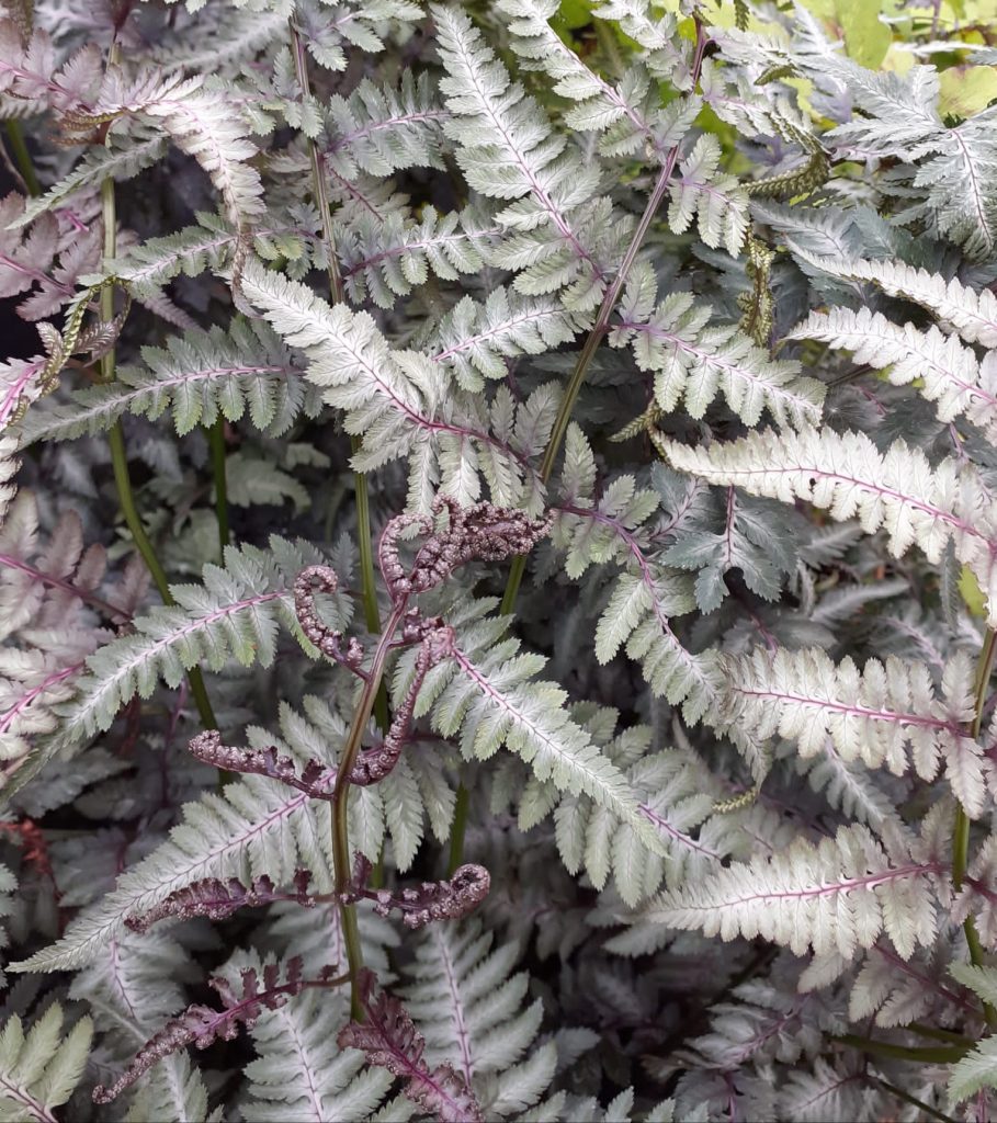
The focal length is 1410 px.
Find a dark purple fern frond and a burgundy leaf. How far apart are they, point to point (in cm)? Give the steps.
Dark purple fern frond: pixel (219, 1021), depth ≈ 43.7 cm
Burgundy leaf: pixel (264, 764), depth ≈ 42.6 cm
Gap across the image ≈ 8.3 cm
Depth gap = 43.7 - 42.6 = 1.1 cm
Total distance = √(gap across the image² + depth gap²) = √(8.3² + 1.1²) = 8.4 cm
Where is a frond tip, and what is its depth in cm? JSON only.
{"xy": [814, 897], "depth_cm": 47.1}
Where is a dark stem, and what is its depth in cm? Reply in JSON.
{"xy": [570, 404], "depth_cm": 52.0}
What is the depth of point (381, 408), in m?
0.480
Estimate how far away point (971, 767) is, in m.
0.463
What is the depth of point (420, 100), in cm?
53.0
